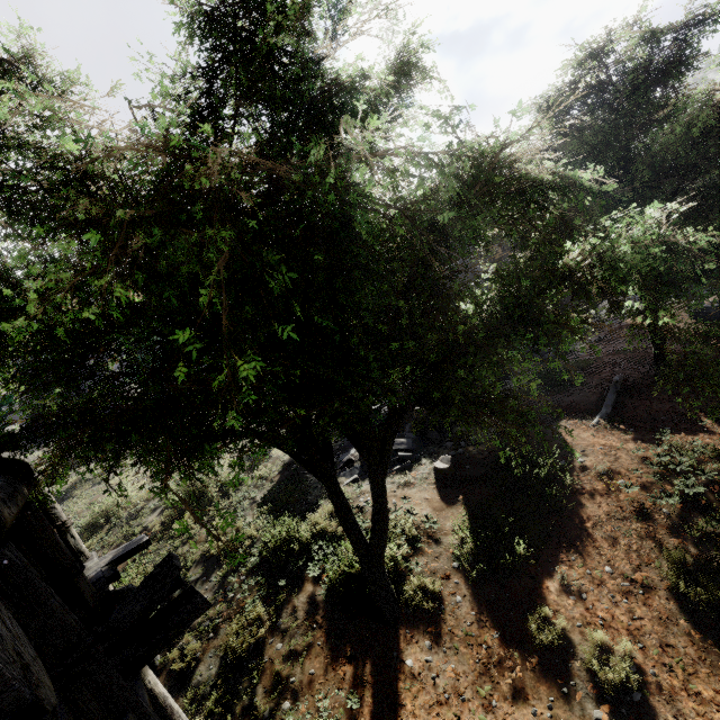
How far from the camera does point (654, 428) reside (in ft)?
28.7

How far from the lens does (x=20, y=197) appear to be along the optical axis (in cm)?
308

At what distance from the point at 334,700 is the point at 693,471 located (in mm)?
7760

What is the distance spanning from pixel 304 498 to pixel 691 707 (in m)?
7.87

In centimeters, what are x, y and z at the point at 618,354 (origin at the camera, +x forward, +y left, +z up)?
(1319, -946, 19)

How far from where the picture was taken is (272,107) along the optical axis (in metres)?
3.45

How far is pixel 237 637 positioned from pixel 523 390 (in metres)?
10.1

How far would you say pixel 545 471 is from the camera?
8.00 metres

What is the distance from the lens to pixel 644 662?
501 centimetres

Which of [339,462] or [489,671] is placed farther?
[339,462]

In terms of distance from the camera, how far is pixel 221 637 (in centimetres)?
688

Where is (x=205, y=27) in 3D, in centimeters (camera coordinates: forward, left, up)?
(385, 165, 355)

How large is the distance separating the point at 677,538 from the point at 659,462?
5.85 ft

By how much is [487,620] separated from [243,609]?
4.69 meters

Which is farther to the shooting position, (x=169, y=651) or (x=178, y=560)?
(x=169, y=651)

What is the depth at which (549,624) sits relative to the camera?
5637 mm

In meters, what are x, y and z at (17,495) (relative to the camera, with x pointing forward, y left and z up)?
(3.72, 3.54, -1.40)

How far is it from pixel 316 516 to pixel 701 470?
798 cm

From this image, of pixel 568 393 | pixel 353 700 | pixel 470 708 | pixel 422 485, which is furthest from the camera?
pixel 568 393

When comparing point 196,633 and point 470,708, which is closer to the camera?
point 470,708

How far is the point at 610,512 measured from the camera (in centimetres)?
706

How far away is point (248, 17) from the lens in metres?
4.24

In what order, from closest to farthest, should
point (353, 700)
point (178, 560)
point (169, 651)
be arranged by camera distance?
point (178, 560) → point (353, 700) → point (169, 651)
